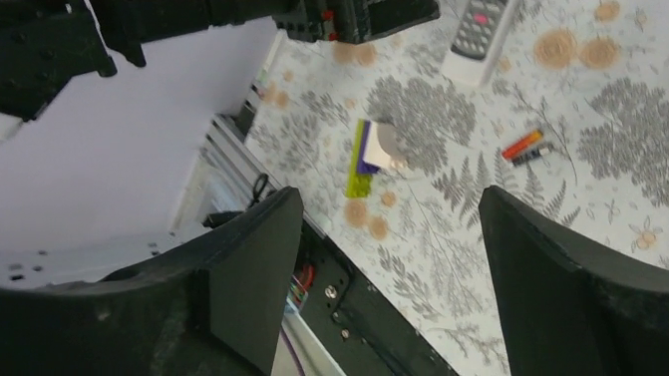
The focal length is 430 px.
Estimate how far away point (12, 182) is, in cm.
60.0
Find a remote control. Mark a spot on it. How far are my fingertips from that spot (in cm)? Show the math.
Where the fingertips would meet: at (390, 195), depth ≈ 14.9 cm
Remote control: at (472, 57), depth ≈ 44.9 cm
Forward = object depth - fingertip depth = 44.9 - 14.9 = 30.0 cm
Right of the fingertips ≈ 8.3 cm
Down from the fingertips ≈ -10.7 cm
Straight-line distance = √(forward² + right² + down²) = √(30.0² + 8.3² + (-10.7)²) = 32.9 cm
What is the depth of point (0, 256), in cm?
36.0
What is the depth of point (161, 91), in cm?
67.8
